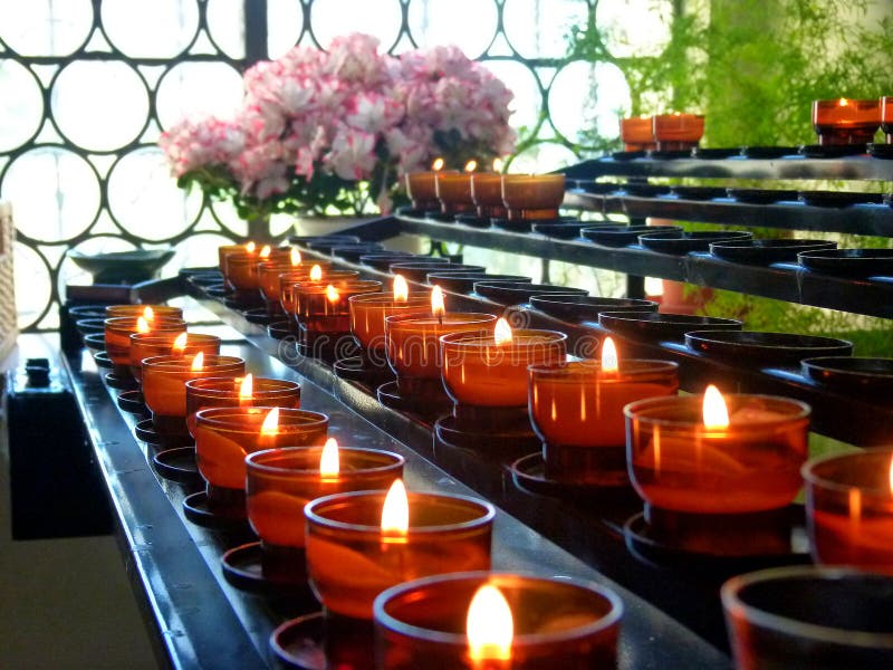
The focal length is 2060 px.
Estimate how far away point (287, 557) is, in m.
0.74
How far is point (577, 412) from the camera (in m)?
0.76
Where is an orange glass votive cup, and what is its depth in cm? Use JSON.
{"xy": [391, 556], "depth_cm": 63.2}
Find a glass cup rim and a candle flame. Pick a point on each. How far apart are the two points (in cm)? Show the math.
Glass cup rim: at (486, 577), depth ≈ 58.6 cm
Candle flame: at (489, 625), depth ≈ 55.3 cm
Gap in the image plane ≈ 0.9 cm
Depth gap = 58.6 - 55.3 = 3.3 cm
Distance = √(gap in the image plane² + depth gap²) = √(0.9² + 3.3²) = 3.4 cm
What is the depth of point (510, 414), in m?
0.86
